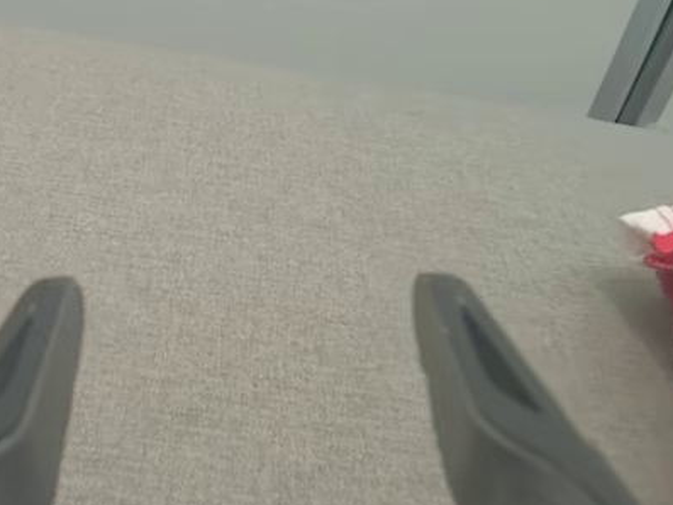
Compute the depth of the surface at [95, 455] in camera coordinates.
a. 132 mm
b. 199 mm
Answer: b
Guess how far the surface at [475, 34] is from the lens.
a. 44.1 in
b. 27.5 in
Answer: b
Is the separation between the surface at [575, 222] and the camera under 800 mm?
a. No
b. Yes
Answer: b
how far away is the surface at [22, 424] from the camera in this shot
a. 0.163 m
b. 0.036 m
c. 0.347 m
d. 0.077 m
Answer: d
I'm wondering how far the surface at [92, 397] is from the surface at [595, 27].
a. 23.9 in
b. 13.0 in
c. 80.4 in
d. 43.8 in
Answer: a
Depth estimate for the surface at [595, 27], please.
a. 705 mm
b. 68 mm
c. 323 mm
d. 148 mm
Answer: a
